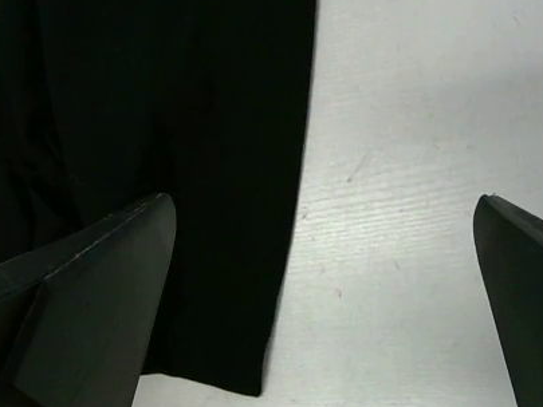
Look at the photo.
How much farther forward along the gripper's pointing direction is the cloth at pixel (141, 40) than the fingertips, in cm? about 21.4 cm
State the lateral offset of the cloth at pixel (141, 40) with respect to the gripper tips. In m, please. 0.129 m to the left
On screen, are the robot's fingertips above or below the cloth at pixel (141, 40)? below
